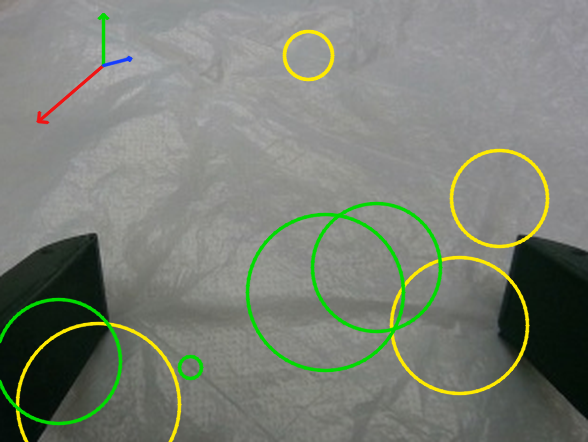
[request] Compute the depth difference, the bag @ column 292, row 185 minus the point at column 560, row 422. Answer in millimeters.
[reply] That's about 33mm.
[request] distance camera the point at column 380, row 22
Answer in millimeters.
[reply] The camera is 149mm from the point at column 380, row 22.
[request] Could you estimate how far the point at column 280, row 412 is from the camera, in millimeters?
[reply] I'd say 92mm.
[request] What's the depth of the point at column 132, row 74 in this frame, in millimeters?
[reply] Roughly 133mm.
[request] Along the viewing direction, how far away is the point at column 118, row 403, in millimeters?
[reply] 82mm.
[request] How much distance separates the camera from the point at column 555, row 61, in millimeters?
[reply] Its depth is about 143mm.
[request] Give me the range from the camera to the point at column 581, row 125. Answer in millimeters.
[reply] 132mm, roughly.
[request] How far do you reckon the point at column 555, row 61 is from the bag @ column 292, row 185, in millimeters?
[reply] They're about 102mm apart.
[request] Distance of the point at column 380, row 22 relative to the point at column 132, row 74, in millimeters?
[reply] About 89mm apart.
